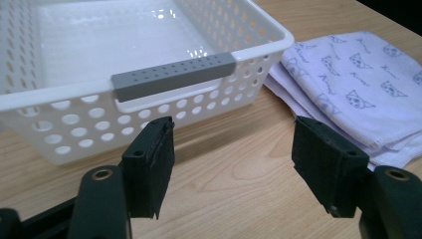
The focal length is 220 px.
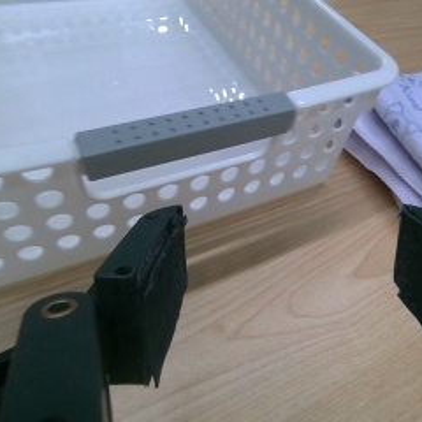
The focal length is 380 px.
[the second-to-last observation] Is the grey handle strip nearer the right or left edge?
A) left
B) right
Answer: A
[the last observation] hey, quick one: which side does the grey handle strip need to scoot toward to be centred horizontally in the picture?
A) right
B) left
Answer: A
